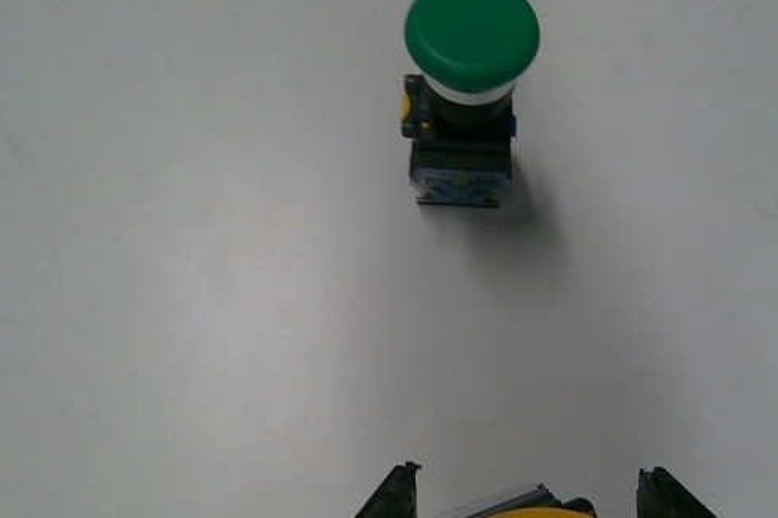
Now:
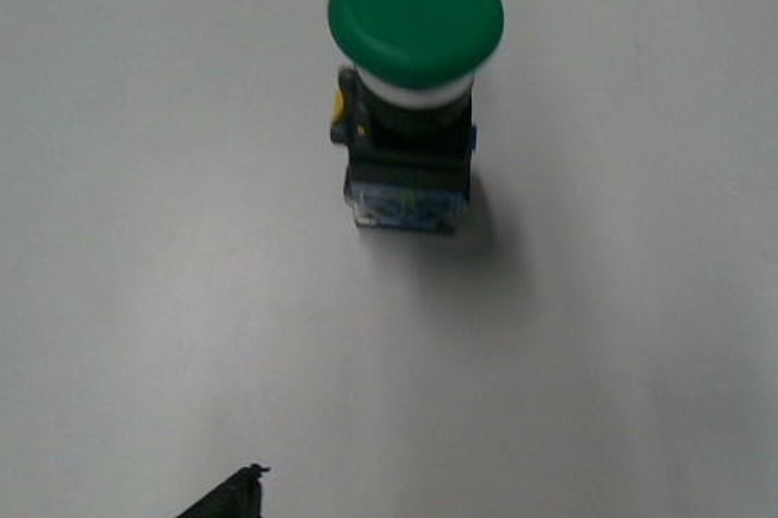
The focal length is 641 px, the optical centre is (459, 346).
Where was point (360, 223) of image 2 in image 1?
[421, 201]
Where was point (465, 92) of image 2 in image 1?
[510, 90]
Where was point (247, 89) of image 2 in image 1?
[319, 92]
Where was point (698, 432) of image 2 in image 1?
[708, 363]
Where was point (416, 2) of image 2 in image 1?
[470, 24]
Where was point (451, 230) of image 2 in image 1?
[496, 203]
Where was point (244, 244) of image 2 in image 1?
[326, 222]
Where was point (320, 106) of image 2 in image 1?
[385, 98]
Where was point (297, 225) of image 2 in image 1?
[368, 204]
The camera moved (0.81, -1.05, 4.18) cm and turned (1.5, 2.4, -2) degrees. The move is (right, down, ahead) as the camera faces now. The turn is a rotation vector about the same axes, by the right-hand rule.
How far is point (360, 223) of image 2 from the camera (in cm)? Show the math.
Match in image 1: (421, 201)
Lens distortion: small
Corrected for the turn = (421, 201) rotated by (-1.5, -2.4, 2) degrees = (399, 216)
Parallax in x = 399 − 360 = 39 px
Pixels from centre = 399 − 459 = -60 px
Depth = (focal length × move right − pixels from centre × move ahead) / parallax = (641 × 0.81 − (-60) × 4.18) / 39 = (519.21 − (-250.8)) / 39 = 770.01 / 39 = 19.7 cm
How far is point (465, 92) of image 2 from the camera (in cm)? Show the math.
Match in image 1: (510, 90)
Lens distortion: small
Corrected for the turn = (510, 90) rotated by (-1.5, -2.4, 2) degrees = (491, 111)
Parallax in x = 491 − 465 = 26 px
Pixels from centre = 491 − 459 = 32 px
Depth = (focal length × move right − pixels from centre × move ahead) / parallax = (641 × 0.81 − 32 × 4.18) / 26 = (519.21 − 133.76) / 26 = 385.45 / 26 = 14.8 cm
